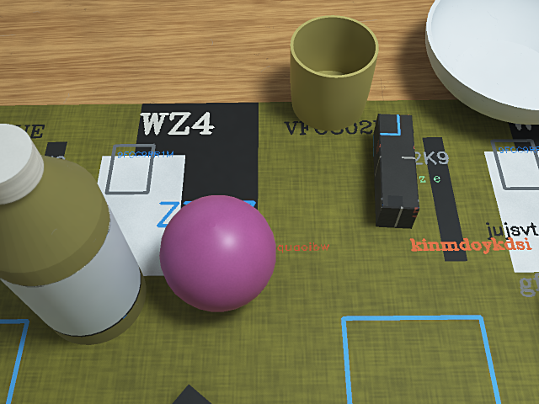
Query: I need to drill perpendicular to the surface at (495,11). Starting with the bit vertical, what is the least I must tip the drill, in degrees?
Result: 48
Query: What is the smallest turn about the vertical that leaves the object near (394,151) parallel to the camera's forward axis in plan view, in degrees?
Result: 5
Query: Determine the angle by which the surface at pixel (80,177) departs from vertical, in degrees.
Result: 31
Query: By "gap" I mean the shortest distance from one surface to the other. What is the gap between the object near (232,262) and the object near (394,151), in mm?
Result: 70
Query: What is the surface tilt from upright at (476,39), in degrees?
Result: 56
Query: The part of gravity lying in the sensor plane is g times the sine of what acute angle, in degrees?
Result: 32
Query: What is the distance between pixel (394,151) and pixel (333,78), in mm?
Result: 60
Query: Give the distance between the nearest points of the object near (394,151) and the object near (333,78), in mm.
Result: 16
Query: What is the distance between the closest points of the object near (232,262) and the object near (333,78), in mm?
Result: 96
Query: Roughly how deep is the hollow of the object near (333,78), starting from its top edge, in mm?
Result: 49
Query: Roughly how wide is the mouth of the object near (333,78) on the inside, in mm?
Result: 54
